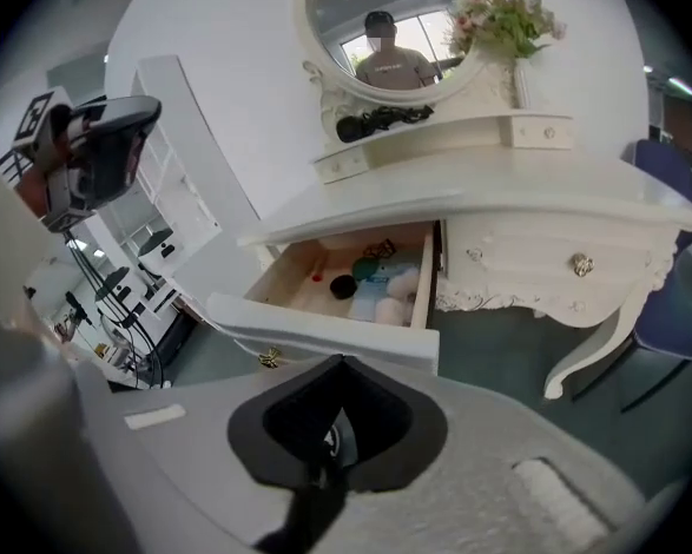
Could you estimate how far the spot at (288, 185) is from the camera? It's 759 mm away.
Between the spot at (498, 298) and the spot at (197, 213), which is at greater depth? The more distant is the spot at (197, 213).
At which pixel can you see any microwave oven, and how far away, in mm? This photo doesn't show any microwave oven.
